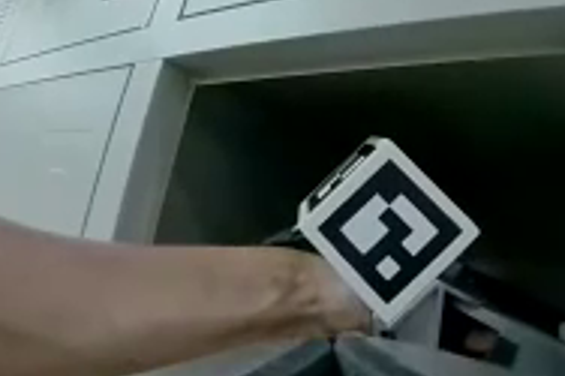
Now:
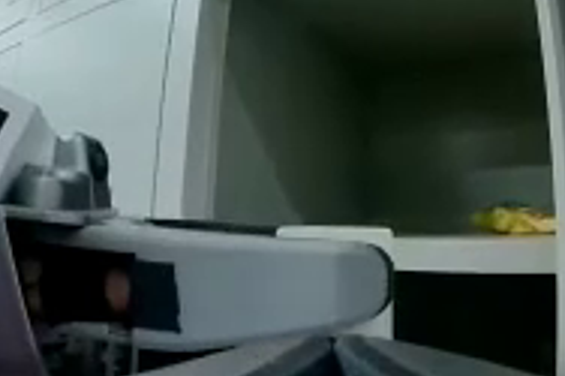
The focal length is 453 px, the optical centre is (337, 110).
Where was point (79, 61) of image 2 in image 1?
[19, 138]
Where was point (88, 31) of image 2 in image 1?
[35, 104]
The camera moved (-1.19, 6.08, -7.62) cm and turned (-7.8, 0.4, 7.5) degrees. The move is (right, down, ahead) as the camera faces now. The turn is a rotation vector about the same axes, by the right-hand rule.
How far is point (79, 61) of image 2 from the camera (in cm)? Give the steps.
Same point in image 1: (19, 138)
Lens distortion: too large to triangulate
Estimated depth ≈ 41.6 cm
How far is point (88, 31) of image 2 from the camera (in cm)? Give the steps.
Same point in image 1: (35, 104)
Lens distortion: too large to triangulate
Estimated depth ≈ 42.0 cm
